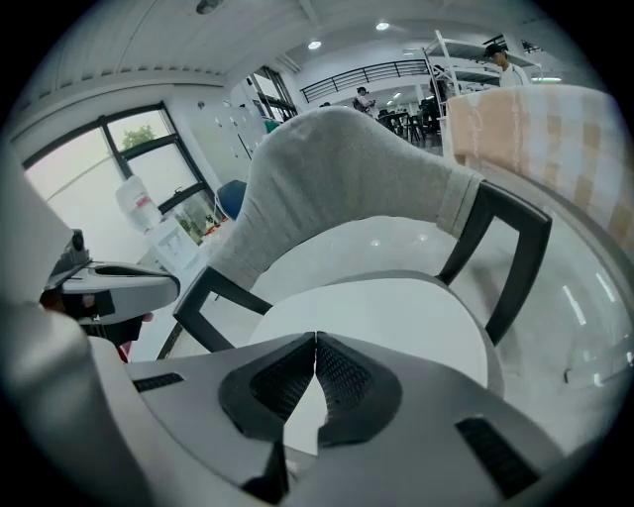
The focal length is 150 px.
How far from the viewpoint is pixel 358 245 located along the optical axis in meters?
1.148

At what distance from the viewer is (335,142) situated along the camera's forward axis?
0.259 metres

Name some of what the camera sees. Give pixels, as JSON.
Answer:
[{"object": "cushion", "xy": [386, 317]}]

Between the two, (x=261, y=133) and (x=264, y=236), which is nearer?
(x=264, y=236)

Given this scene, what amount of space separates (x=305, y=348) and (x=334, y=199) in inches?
12.28

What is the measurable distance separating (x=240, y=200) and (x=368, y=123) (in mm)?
1480

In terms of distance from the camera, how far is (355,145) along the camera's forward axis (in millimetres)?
249

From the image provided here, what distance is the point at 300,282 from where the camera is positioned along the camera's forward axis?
1.103 m

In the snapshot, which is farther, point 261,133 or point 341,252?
point 261,133

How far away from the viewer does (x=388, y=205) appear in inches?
11.50

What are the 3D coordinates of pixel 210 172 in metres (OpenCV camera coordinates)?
(-1.436, -1.161, 1.615)

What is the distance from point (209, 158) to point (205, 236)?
1.067 m

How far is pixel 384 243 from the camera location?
1.043m

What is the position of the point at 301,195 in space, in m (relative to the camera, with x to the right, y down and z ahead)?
(-0.035, -0.146, 0.332)

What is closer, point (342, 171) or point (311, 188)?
point (342, 171)

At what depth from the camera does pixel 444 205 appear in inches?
7.77

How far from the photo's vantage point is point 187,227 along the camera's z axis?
1624mm

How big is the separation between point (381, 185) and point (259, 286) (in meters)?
1.248
